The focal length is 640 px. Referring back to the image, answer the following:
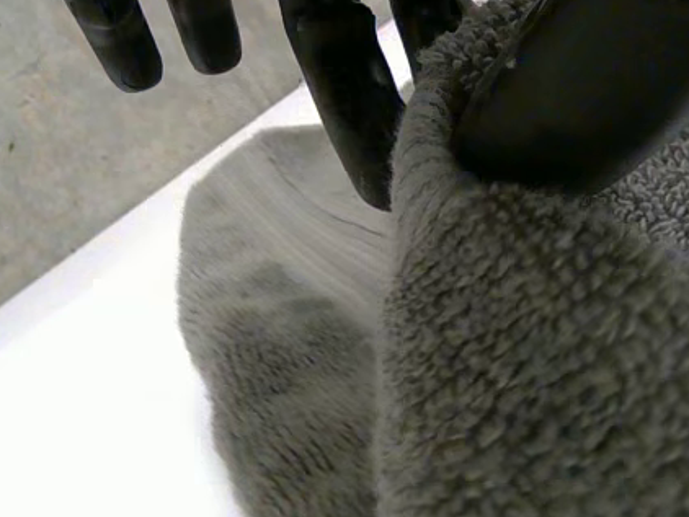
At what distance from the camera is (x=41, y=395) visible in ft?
1.172

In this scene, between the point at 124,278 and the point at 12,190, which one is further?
the point at 12,190

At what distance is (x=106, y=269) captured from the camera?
489mm

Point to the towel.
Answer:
(598, 411)

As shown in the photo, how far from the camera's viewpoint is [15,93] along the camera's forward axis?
1.820 ft

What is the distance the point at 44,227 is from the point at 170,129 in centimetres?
14.0

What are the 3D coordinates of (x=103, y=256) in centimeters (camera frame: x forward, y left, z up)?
(52.7, 19.0, 0.1)

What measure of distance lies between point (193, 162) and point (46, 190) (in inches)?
5.06

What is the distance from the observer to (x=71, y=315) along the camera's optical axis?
0.441 m

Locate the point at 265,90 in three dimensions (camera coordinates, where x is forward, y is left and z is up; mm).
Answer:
(652, 78, 169)

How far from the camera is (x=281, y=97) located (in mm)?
661

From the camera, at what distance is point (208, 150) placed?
2.083ft

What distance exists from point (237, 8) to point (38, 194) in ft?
0.821

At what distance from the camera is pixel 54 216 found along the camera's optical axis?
1.916 ft

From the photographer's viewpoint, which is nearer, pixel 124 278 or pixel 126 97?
pixel 124 278

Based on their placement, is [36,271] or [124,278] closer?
[124,278]

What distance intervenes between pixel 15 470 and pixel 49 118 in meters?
0.358

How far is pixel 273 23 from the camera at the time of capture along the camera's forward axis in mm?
646
